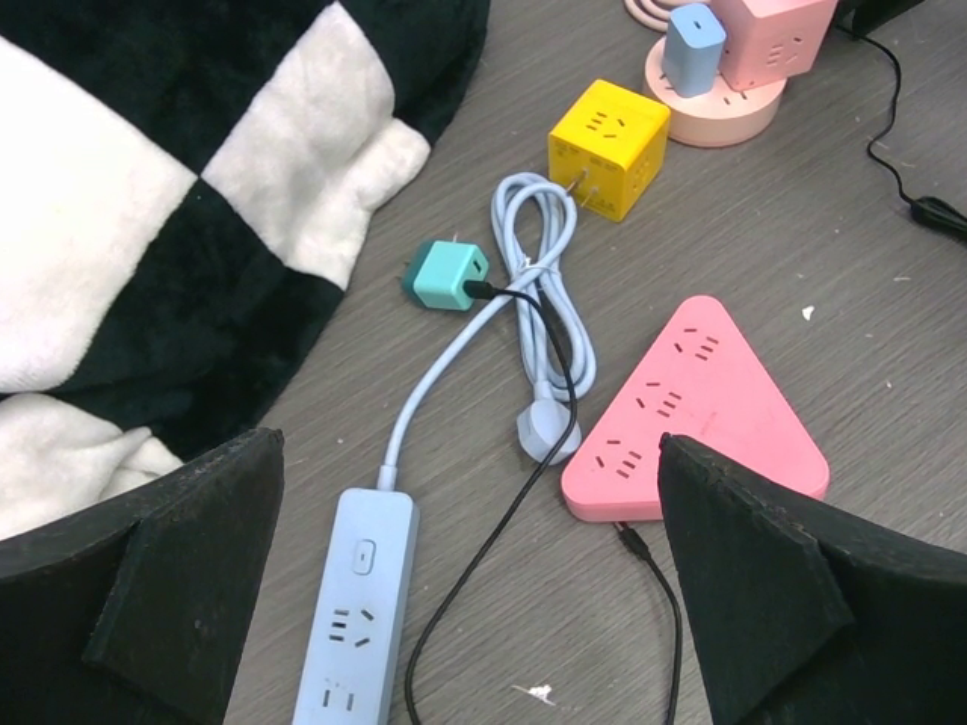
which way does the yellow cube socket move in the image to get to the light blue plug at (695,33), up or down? up
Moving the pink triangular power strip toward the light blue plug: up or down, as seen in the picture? up
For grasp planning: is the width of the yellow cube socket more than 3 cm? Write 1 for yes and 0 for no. 1
